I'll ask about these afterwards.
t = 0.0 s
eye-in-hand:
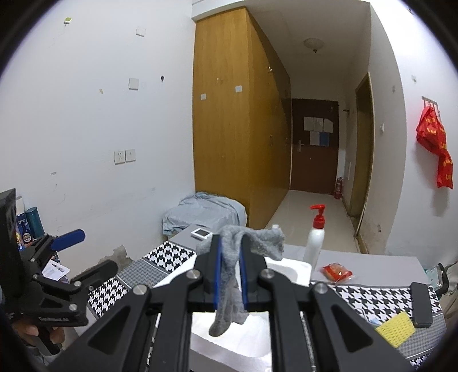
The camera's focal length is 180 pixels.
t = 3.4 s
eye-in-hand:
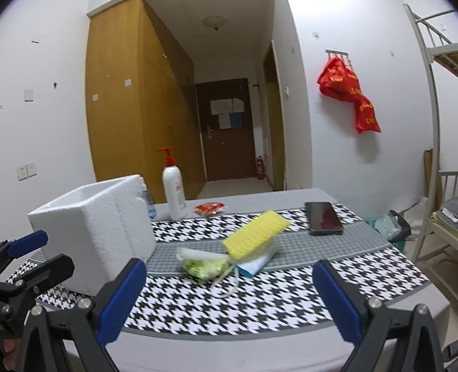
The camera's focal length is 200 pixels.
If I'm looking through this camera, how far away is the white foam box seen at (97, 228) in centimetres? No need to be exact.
22 cm
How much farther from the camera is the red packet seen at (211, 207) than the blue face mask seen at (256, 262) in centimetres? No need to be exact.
24 cm
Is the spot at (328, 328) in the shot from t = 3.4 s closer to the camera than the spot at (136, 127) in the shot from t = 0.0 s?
yes
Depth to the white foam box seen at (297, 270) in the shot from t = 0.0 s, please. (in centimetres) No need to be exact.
21 cm
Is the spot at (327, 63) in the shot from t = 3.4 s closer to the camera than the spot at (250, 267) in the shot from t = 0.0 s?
no
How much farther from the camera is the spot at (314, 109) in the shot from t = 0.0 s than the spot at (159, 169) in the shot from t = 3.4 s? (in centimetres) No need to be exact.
129 cm
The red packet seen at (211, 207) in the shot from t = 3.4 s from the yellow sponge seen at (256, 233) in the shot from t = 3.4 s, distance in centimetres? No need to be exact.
24 cm
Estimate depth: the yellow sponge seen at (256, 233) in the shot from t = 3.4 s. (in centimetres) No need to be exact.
32 cm
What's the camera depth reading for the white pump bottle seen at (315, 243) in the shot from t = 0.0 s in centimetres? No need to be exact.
34 cm
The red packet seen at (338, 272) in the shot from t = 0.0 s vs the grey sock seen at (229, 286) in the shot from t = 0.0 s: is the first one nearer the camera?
no
